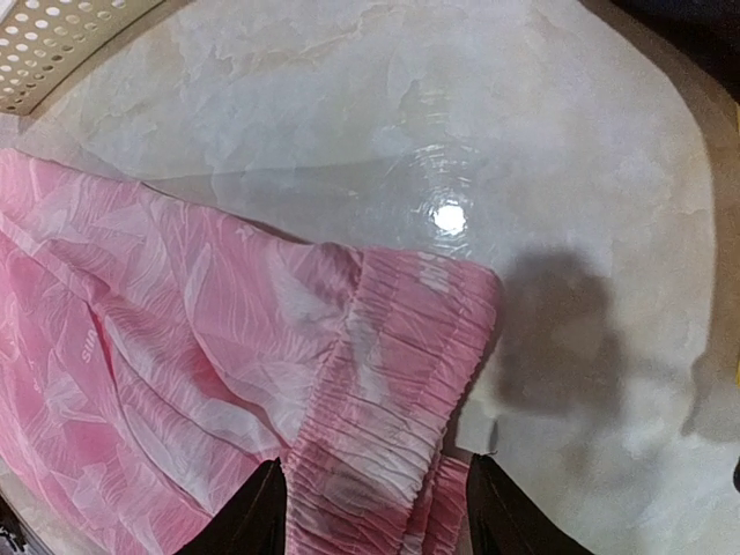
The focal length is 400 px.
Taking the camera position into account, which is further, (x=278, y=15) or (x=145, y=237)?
(x=145, y=237)

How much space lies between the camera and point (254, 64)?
15.9 centimetres

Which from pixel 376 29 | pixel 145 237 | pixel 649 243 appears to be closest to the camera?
pixel 649 243

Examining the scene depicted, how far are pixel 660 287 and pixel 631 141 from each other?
0.052 m

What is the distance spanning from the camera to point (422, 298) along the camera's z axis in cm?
11.1

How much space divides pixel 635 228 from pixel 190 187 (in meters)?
0.187

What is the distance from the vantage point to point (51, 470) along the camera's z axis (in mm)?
195

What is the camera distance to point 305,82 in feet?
0.496

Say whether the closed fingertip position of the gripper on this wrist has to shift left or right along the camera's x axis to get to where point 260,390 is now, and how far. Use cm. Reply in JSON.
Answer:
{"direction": "left", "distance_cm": 4.5}

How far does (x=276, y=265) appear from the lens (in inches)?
5.67

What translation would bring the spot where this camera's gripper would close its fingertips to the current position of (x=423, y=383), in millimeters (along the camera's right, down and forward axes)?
(13, -23, 13)

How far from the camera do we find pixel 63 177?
0.205 metres

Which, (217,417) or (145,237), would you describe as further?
(145,237)

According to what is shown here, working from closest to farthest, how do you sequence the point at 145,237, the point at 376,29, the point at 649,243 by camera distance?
the point at 649,243 → the point at 376,29 → the point at 145,237

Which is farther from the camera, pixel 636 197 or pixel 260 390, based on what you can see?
pixel 260 390

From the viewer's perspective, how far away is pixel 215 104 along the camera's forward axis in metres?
0.166

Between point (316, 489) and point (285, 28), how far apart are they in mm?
184

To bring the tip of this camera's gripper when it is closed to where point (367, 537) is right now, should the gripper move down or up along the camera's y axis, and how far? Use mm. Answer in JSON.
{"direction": "down", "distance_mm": 25}

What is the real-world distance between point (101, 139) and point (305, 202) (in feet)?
0.525

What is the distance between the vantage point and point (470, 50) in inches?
5.12

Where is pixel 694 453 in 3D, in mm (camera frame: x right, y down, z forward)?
(125, 69, 106)

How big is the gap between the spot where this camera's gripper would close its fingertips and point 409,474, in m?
0.012

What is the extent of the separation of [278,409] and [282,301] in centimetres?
4.2

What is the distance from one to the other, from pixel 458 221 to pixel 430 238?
0.038ft

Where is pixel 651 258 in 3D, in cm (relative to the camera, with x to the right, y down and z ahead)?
(9.7, -0.6, 11.3)

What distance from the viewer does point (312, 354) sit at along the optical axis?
13.6 cm

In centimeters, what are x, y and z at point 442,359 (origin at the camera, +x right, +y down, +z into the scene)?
(2.0, 2.3, 10.8)
